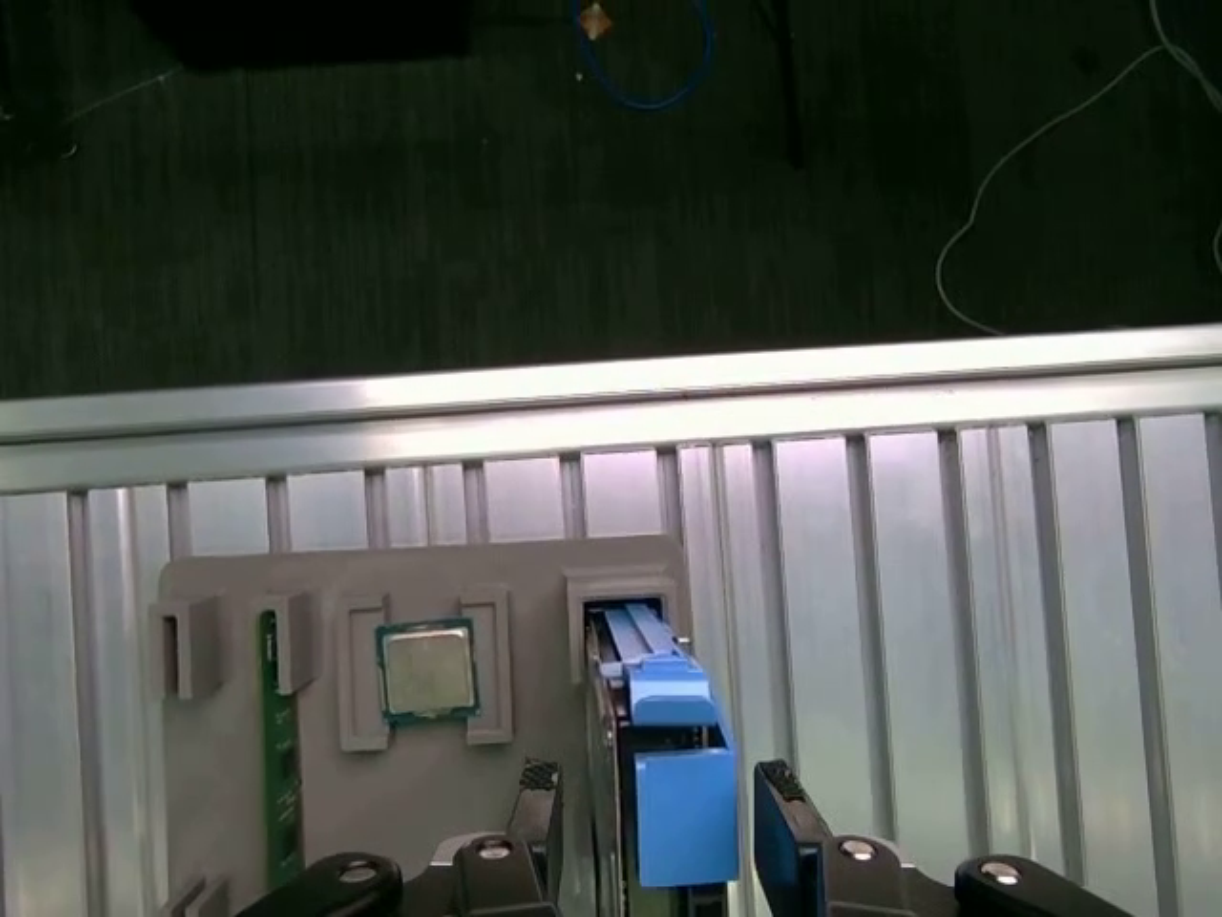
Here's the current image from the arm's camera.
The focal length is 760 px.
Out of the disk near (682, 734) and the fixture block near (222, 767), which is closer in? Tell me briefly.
the disk
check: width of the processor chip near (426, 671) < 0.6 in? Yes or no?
No
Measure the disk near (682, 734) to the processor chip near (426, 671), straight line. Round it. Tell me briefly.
Looks like 6 in.
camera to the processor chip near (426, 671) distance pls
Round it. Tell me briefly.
It's roughly 11 in from the lens.
